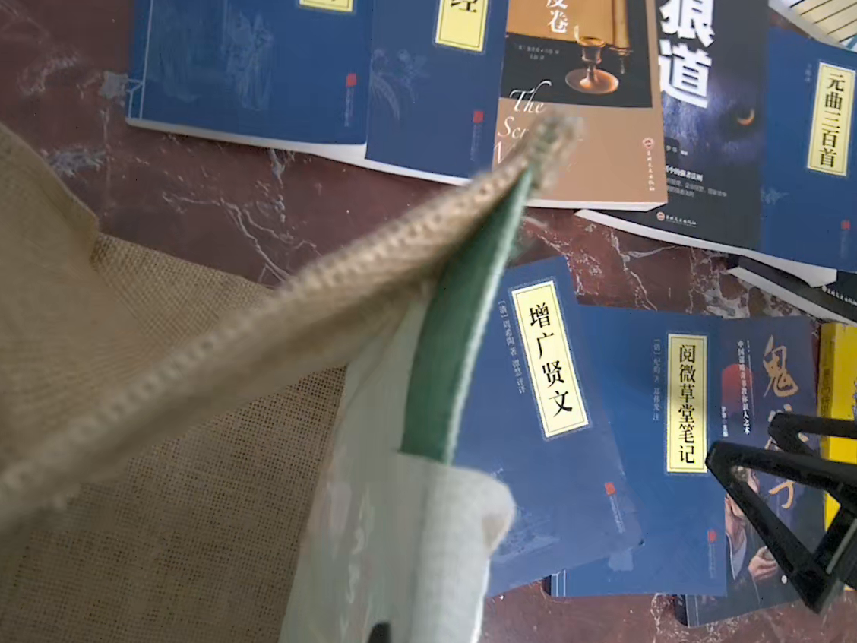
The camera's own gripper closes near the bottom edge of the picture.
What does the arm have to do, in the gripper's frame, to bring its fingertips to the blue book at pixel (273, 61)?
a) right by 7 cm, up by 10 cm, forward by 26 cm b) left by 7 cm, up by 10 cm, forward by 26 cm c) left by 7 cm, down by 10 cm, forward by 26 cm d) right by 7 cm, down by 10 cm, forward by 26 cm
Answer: b
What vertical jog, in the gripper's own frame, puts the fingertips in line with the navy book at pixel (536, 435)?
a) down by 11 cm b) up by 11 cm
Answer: a
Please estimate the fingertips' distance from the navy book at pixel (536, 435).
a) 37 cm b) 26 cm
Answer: b
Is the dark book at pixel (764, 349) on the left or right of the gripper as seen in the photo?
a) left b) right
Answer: b
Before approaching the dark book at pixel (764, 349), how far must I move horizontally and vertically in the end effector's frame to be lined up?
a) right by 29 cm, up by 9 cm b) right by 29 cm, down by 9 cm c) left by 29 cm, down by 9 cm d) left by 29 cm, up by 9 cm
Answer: b
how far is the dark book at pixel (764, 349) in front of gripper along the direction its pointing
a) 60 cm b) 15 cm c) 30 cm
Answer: c
